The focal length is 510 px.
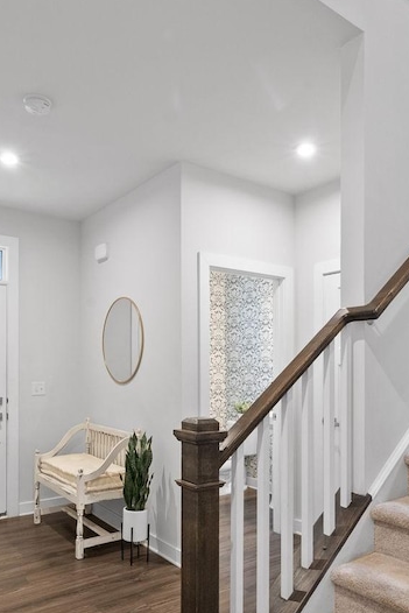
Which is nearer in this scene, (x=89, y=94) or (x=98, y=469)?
(x=89, y=94)

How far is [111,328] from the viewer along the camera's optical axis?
175 inches

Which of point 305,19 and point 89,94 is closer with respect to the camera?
point 305,19

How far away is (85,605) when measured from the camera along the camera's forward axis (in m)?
2.72

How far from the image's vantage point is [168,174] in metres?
3.89

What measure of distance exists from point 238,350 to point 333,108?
3.23 metres

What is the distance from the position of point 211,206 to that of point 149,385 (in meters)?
1.41

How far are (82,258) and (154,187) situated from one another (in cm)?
142

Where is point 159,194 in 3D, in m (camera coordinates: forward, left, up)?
(3.98, 0.34, 0.82)

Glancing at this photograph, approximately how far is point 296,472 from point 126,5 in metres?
3.54

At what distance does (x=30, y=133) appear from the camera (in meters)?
3.35

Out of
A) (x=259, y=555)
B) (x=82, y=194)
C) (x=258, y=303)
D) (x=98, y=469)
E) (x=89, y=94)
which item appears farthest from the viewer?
(x=258, y=303)

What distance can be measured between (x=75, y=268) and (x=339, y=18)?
3.52 m

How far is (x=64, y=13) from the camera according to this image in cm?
228

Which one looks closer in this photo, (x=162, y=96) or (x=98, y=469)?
(x=162, y=96)

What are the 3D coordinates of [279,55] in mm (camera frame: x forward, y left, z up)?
(2527, -349, 1150)

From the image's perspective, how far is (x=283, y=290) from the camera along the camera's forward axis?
14.2 ft

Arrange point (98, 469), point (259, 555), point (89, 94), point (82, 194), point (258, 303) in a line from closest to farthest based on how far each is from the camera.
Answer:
point (259, 555) → point (89, 94) → point (98, 469) → point (82, 194) → point (258, 303)

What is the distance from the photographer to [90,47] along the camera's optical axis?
2.51 m

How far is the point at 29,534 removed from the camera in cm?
393

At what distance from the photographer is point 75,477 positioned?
11.9 ft

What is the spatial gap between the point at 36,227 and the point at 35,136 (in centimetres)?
165

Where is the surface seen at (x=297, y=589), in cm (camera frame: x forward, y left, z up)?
(173, -34, -102)
